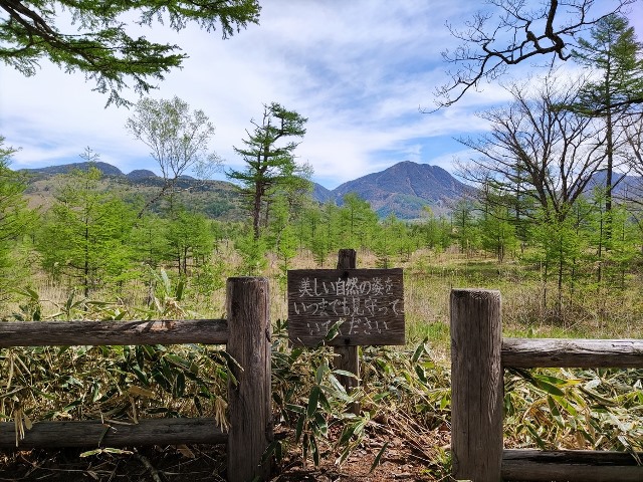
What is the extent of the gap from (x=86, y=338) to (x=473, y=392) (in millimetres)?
1864

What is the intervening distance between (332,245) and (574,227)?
12.0 meters

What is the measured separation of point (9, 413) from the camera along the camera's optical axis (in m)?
2.18

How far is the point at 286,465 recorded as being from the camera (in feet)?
6.98

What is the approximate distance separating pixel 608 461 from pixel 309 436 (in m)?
1.41

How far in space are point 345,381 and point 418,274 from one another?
1295 cm

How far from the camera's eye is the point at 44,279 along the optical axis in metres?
14.6

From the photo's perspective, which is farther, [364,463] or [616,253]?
[616,253]

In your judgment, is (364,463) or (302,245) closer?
(364,463)

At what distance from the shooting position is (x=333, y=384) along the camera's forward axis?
2203 millimetres

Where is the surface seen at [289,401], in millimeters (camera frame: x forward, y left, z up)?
(2449, 198, -1002)

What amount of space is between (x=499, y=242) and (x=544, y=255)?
886cm

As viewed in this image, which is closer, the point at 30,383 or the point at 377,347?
the point at 30,383

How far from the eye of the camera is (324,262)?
789 inches

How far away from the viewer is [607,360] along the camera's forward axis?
5.72ft

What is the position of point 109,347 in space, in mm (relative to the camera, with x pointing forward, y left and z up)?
(2537, 1377, -693)

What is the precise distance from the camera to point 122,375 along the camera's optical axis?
2.47m

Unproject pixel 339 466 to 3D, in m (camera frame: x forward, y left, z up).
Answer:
(2.10, -0.09, -1.21)

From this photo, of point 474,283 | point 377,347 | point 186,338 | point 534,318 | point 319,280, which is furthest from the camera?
point 474,283

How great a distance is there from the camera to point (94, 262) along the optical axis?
7359 millimetres

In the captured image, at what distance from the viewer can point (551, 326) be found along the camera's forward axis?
7.02 metres

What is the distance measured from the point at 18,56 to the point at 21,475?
266 inches

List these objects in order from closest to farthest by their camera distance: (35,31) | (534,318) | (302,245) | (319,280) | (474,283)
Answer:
(319,280)
(35,31)
(534,318)
(474,283)
(302,245)
